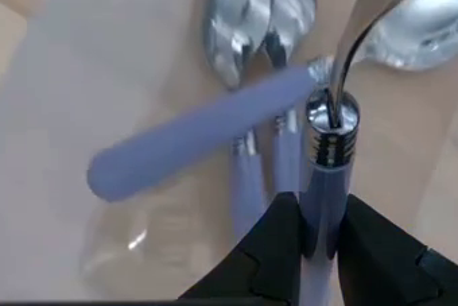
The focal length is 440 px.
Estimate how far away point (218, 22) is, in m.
0.171
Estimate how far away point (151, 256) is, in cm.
16.9
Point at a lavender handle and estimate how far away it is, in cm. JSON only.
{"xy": [146, 158], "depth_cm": 14.6}
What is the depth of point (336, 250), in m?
0.098
